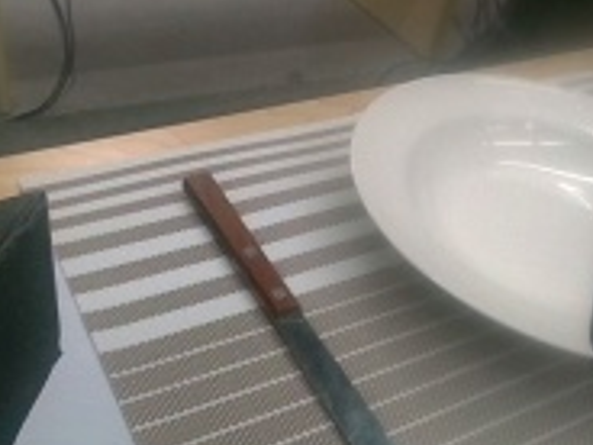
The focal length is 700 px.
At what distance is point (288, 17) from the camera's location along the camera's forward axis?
2144 millimetres

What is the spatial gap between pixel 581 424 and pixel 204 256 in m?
0.176

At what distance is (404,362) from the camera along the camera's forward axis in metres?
0.299

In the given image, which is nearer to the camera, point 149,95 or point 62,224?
point 62,224

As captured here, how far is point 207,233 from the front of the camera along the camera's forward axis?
0.339 m

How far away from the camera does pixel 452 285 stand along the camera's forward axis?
289 mm

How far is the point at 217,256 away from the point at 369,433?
10.9 centimetres

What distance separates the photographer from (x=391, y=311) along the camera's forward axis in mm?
320

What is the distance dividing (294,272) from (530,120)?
18.0cm

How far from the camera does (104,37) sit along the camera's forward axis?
1916 millimetres

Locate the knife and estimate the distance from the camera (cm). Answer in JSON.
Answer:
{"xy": [298, 333], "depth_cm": 29.6}

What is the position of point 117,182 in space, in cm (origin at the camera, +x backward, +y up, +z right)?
(-36.6, 2.1, -9.5)

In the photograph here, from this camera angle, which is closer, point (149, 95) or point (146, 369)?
point (146, 369)

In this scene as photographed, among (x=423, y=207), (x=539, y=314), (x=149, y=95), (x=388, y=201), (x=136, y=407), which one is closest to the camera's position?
(x=136, y=407)

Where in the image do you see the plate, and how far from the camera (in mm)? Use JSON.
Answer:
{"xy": [539, 201], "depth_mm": 388}

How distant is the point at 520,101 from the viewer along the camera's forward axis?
0.416m

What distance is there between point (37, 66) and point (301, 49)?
73.3cm

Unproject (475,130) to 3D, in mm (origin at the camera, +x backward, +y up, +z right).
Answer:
(-403, 52, 100)

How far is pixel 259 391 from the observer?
0.276 m
